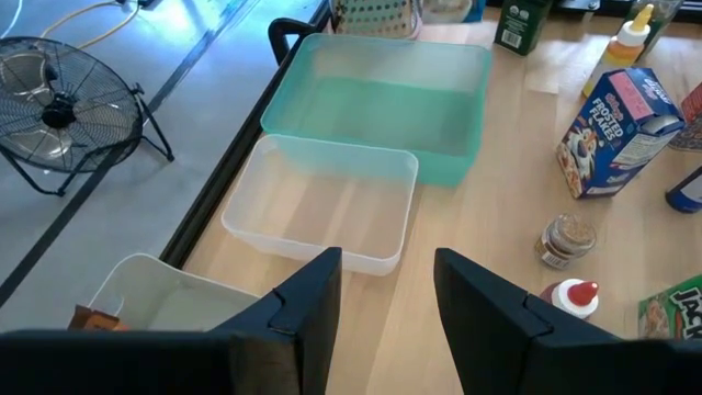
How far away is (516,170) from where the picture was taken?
1.410ft

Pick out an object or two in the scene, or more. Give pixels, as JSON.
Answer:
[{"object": "clear plastic bins", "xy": [324, 214]}]

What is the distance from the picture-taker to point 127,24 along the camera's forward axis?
229.1 cm

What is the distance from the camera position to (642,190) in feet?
1.310

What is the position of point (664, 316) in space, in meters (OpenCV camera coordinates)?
(0.262, 0.098, 0.297)

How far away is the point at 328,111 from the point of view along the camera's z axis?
51.2 centimetres

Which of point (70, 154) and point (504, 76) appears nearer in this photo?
point (504, 76)

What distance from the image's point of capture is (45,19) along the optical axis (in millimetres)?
2396

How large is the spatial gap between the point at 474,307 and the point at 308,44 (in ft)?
1.627

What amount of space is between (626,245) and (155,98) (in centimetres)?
210.3

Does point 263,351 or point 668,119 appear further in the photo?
point 668,119

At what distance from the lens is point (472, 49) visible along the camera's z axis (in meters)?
0.458

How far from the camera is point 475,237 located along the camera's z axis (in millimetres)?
391

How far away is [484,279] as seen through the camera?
0.082 metres

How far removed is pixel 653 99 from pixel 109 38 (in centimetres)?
280.4

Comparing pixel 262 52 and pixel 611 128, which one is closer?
pixel 611 128

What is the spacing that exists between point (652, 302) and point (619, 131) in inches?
6.22

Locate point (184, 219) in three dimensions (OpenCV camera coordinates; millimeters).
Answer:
(-200, 22, 418)
